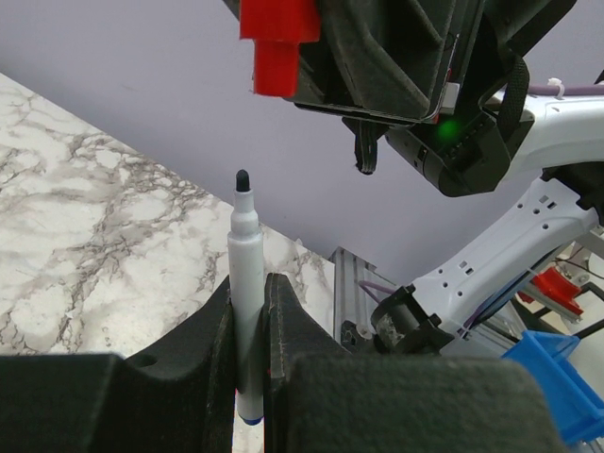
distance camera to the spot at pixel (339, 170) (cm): 74.2
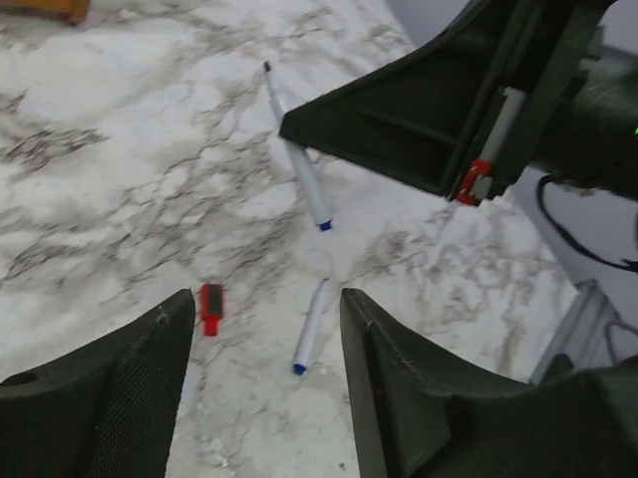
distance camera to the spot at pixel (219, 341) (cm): 28.5
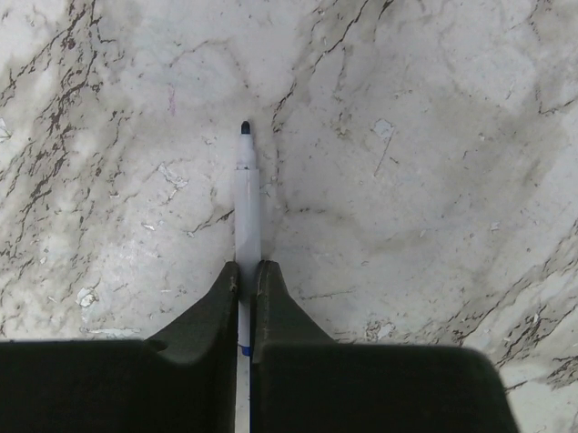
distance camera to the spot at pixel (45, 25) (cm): 13.2
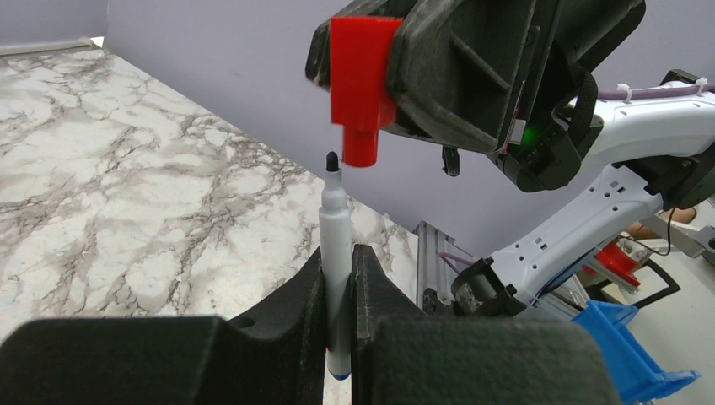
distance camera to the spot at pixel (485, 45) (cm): 13.5
